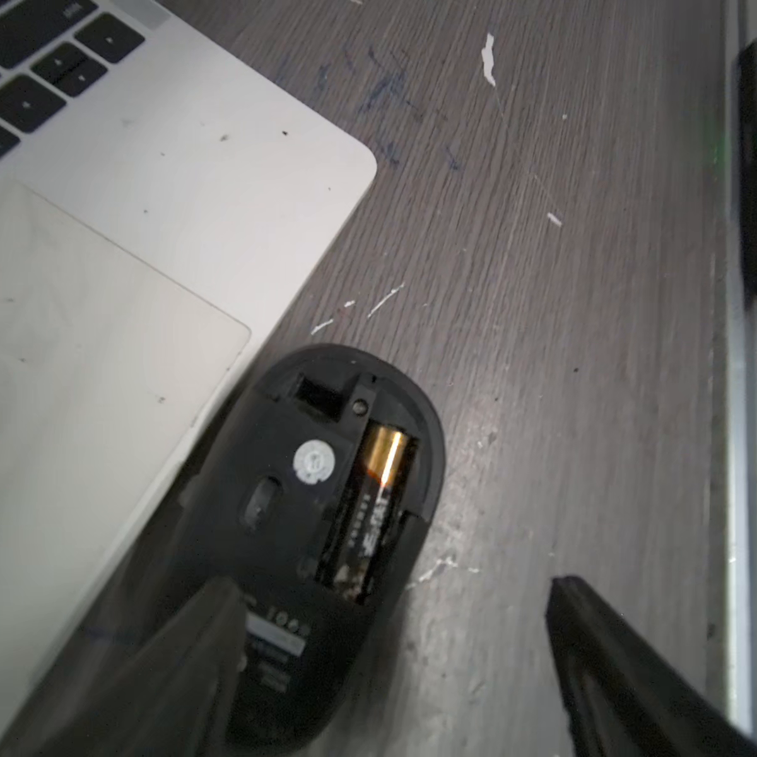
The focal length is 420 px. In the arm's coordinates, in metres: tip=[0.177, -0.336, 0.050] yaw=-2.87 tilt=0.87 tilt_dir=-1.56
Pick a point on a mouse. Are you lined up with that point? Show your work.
Mouse: pixel (327, 497)
Where the gripper would land if lowered straight down: (377, 598)
Error right in the image ≈ -0.014 m
Error up in the image ≈ 0.021 m
Image right, in the arm's axes = (cos(yaw), sin(yaw)) = (cos(-2.87), sin(-2.87)) = (-0.963, -0.268)
Image up, in the arm's axes = (-sin(yaw), cos(yaw)) = (0.268, -0.963)
Move = error right × image right + error up × image up = -0.014 × (-0.963, -0.268) + 0.021 × (0.268, -0.963) = (0.019, -0.016) m
Target = tip + move = (0.177, -0.336) + (0.019, -0.016) = (0.196, -0.352) m
Distance to move = √(0.019² + (-0.016)²) = 0.025 m
Lined up (within 0.02 m)? 0.025 ≥ 0.02, so no
